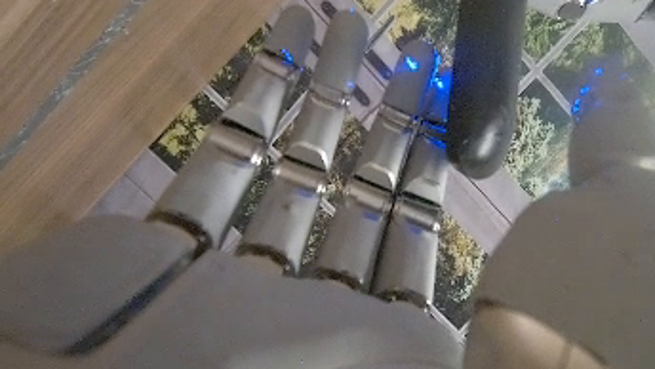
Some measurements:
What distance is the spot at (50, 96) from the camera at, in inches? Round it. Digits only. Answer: 14
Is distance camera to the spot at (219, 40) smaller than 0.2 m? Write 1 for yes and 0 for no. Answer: 0
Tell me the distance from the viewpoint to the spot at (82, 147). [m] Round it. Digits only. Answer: 0.46
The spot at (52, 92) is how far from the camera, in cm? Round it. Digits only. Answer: 34
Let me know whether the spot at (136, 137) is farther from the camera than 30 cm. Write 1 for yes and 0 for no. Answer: 1
